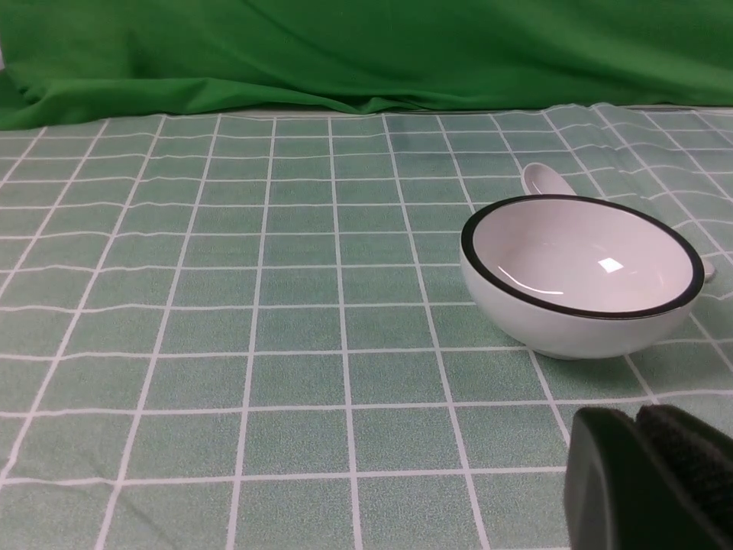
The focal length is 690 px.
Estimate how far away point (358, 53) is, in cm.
60.5
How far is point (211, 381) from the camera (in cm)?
33.1
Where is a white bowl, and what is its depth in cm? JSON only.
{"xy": [582, 273], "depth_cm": 36.5}
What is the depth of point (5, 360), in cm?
33.9
